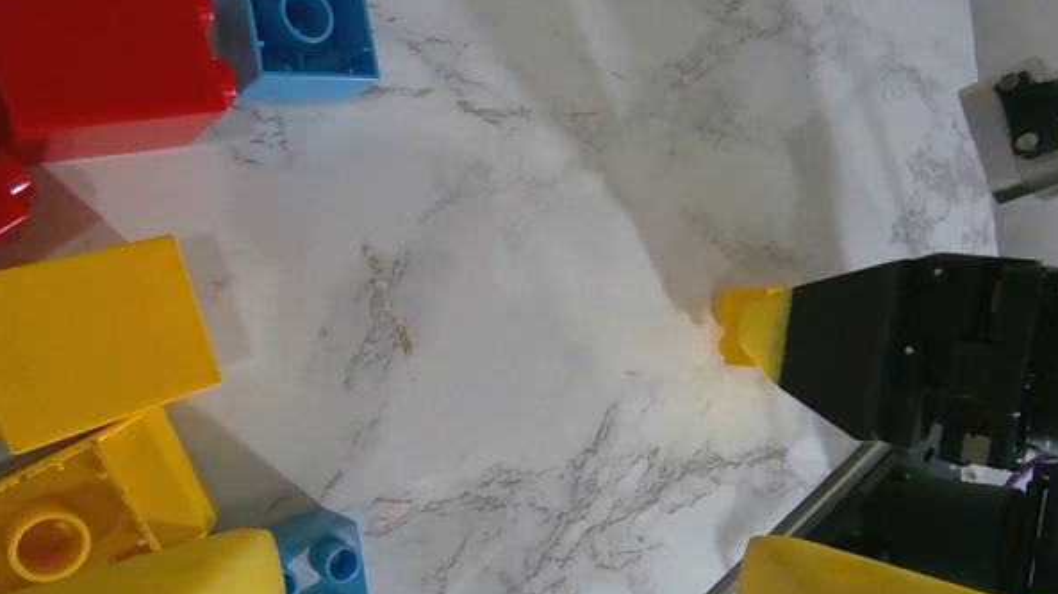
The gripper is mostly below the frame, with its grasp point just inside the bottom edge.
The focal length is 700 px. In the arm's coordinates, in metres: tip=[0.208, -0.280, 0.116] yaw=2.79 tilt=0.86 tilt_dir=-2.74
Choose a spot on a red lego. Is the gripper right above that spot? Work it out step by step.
Red lego: pixel (84, 43)
Spot straight below the gripper: (241, 474)
Gap right in the image: about -0.042 m
Gap up in the image: about 0.087 m
Image right, in the arm's axes = (cos(yaw), sin(yaw)) = (cos(2.79), sin(2.79)) = (-0.939, 0.344)
Image up, in the arm's axes = (-sin(yaw), cos(yaw)) = (-0.344, -0.939)
Move = gap right * image right + gap up * image up = -0.042 * (-0.939, 0.344) + 0.087 * (-0.344, -0.939) = (0.010, -0.096) m
Target = tip + move = (0.208, -0.280) + (0.010, -0.096) = (0.218, -0.376) m
Length of the move = sqrt(0.010^2 + (-0.096)^2) = 0.097 m
Lined up (within 0.02 m)? 0.097 >= 0.02, so no
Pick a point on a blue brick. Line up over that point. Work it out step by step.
Blue brick: pixel (318, 543)
Spot straight below the gripper: (241, 474)
Gap right in the image: about 0.012 m
Gap up in the image: about -0.015 m
Image right, in the arm's axes = (cos(yaw), sin(yaw)) = (cos(2.79), sin(2.79)) = (-0.939, 0.344)
Image up, in the arm's axes = (-sin(yaw), cos(yaw)) = (-0.344, -0.939)
Move = gap right * image right + gap up * image up = 0.012 * (-0.939, 0.344) + (-0.015) * (-0.344, -0.939) = (-0.006, 0.018) m
Target = tip + move = (0.208, -0.280) + (-0.006, 0.018) = (0.202, -0.262) m
Length of the move = sqrt((-0.006)^2 + 0.018^2) = 0.019 m
Lined up already (within 0.02 m)? 0.019 < 0.02, so yes
